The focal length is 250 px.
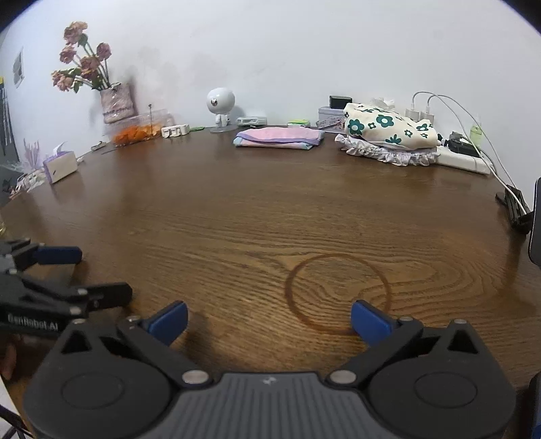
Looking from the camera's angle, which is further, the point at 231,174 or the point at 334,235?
the point at 231,174

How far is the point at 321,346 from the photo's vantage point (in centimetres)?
14.0

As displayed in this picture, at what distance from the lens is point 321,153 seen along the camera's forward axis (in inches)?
16.89

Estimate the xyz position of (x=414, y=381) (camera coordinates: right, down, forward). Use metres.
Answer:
(0.038, 0.036, 0.051)

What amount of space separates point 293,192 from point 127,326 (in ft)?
0.845

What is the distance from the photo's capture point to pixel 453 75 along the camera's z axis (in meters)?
0.397

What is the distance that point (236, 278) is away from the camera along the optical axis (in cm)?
19.2

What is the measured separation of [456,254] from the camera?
0.193 metres

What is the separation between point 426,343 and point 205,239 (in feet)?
0.668

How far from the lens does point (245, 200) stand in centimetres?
29.6

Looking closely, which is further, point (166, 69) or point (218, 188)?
point (166, 69)

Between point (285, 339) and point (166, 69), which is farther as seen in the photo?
point (166, 69)

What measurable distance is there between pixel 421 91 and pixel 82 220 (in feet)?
2.571

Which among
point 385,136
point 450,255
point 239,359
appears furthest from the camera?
point 385,136

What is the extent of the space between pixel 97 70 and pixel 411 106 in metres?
1.059

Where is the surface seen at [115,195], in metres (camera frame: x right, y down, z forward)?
(-0.256, -0.082, 0.357)

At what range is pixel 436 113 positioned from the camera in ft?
1.588

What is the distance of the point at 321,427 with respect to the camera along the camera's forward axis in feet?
0.128

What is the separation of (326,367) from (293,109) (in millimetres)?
701

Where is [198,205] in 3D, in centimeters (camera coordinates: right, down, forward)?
(-8.6, -4.8, 29.5)

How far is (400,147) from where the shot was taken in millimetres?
358

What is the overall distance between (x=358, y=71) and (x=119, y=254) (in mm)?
672

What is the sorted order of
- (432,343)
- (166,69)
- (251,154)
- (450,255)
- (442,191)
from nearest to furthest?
(432,343) → (450,255) → (442,191) → (251,154) → (166,69)
